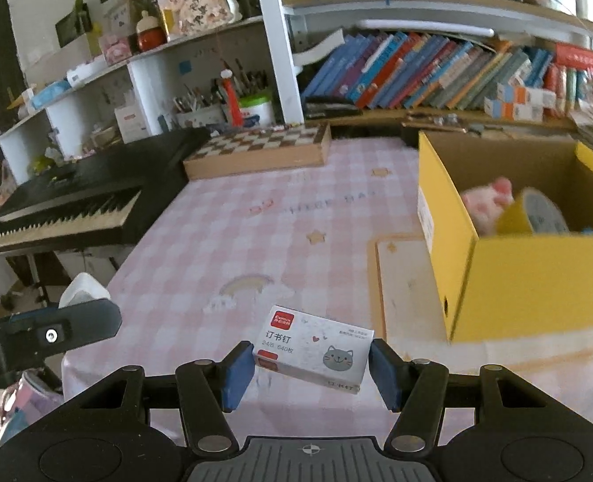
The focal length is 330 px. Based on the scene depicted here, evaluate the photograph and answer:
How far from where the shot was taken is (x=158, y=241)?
1.603 feet

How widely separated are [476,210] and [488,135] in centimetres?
43.3

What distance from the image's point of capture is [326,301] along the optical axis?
32.8cm

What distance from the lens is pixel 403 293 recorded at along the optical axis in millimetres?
316

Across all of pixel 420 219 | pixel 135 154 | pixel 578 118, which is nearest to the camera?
pixel 420 219

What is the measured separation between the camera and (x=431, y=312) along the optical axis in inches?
11.45

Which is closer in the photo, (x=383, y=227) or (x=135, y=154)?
(x=383, y=227)

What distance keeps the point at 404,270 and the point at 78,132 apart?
116.7 centimetres

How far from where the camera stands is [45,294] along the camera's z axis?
1043 millimetres

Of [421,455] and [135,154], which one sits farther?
[135,154]

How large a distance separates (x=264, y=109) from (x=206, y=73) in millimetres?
314

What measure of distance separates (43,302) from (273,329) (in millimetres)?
1363

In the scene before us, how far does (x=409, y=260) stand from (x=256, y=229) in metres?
0.213

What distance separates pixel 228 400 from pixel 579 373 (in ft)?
0.976

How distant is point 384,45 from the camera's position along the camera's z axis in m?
0.633

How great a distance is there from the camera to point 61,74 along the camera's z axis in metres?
0.884

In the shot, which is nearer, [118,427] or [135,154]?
[118,427]

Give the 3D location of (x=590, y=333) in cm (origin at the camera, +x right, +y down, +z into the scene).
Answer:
(28.7, 8.3, 21.8)

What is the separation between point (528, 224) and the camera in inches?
9.02

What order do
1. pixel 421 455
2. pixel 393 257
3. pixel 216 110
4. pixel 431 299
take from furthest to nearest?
1. pixel 216 110
2. pixel 393 257
3. pixel 431 299
4. pixel 421 455

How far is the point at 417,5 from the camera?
1.923 ft

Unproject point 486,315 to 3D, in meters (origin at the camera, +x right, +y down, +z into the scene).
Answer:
(0.152, 0.058, 0.229)

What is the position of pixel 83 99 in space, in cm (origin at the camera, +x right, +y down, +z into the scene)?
(-78.3, -53.4, 95.4)
